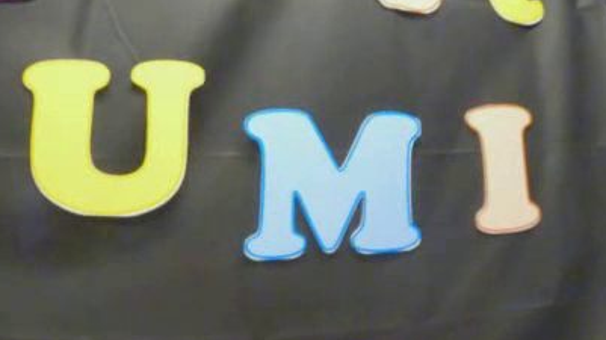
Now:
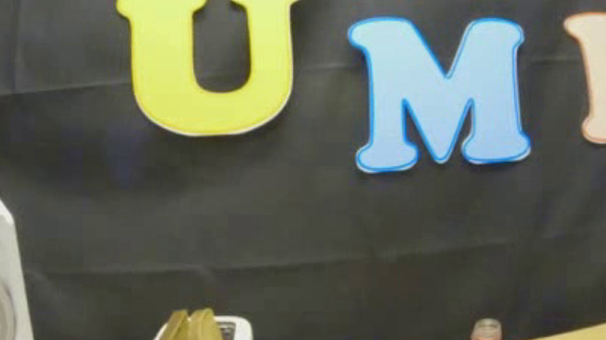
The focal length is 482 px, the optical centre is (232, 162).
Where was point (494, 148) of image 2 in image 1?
[383, 240]
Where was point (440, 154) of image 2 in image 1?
[328, 245]
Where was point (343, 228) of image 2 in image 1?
[227, 311]
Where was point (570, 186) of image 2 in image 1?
[460, 274]
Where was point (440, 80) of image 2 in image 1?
[333, 173]
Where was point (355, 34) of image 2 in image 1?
[252, 124]
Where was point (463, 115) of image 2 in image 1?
[353, 207]
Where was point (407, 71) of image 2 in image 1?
[300, 163]
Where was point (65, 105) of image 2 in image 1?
out of view
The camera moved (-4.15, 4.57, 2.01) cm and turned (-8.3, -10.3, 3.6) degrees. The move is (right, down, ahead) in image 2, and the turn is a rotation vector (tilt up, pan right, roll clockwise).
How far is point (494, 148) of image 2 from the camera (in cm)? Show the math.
Match in image 1: (383, 240)
Lens distortion: too large to triangulate
Depth by eye ≈ 83.5 cm
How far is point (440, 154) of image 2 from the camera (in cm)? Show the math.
Match in image 1: (328, 245)
Lens distortion: too large to triangulate
Depth by eye ≈ 84.9 cm
